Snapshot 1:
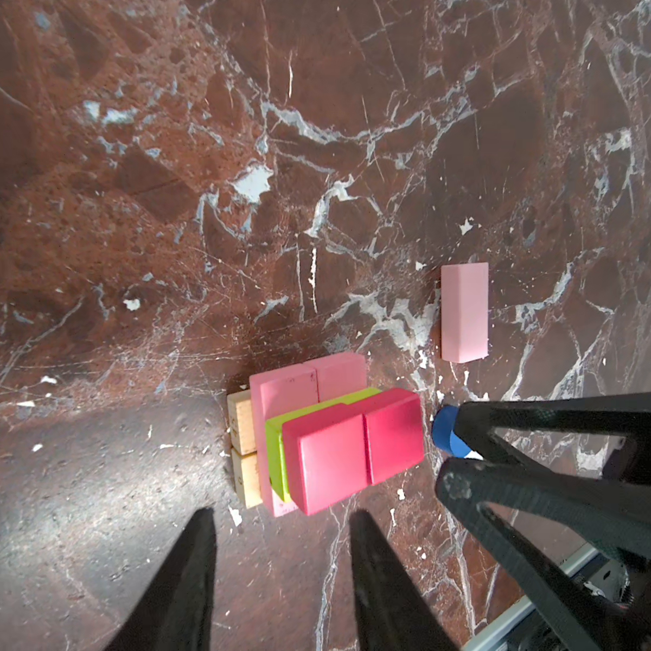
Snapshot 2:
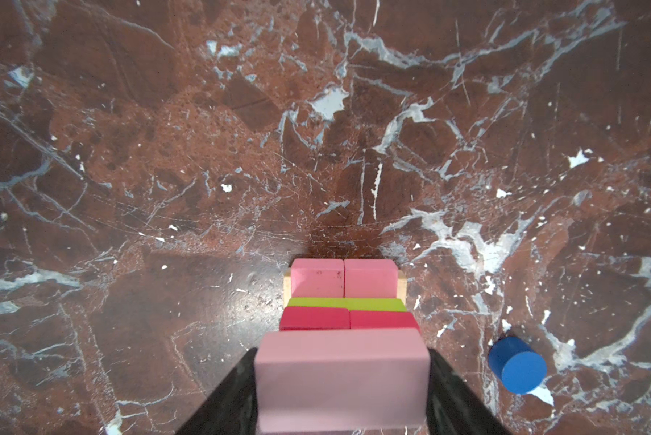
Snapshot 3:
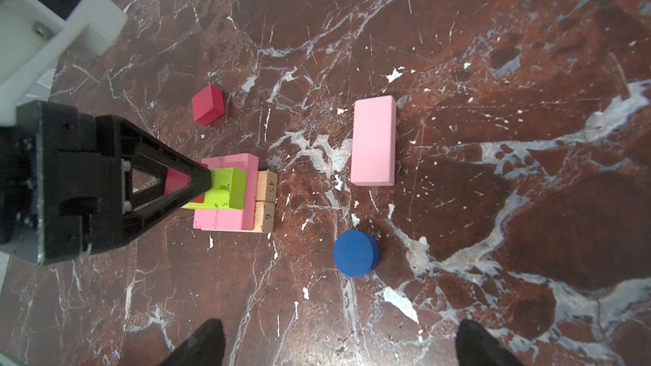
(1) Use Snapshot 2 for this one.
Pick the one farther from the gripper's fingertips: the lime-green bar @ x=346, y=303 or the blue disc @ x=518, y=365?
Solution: The blue disc
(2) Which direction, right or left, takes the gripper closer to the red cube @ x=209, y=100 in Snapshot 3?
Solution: Left
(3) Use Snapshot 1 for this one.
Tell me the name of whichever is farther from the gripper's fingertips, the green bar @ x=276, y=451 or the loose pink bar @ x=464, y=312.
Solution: The loose pink bar
